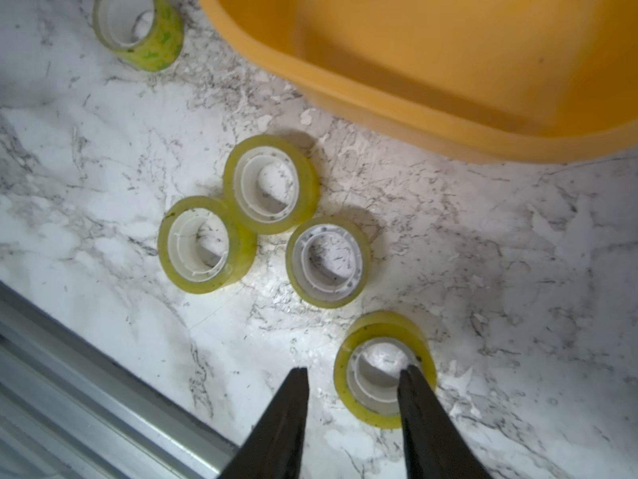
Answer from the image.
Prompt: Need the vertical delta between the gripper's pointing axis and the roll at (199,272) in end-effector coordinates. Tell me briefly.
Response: You need 0.5 centimeters up.

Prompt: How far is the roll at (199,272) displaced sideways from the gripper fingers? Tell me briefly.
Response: Roughly 8.6 centimeters left.

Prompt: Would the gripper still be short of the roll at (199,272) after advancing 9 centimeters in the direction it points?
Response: No

